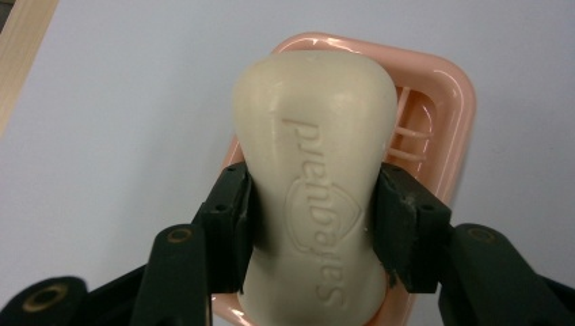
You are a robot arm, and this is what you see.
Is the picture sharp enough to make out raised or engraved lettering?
Yes, the image is a little soft, but the lettering can still be made out.
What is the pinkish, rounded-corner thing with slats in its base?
It looks like a plastic soap dish.
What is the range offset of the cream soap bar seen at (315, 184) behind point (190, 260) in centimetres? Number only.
2.0
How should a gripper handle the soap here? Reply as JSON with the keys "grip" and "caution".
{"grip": "hold it by its narrower middle with gentle, even pressure from both sides", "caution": "it is smooth and could slip, especially if wet, and squeezing hard may dent it"}
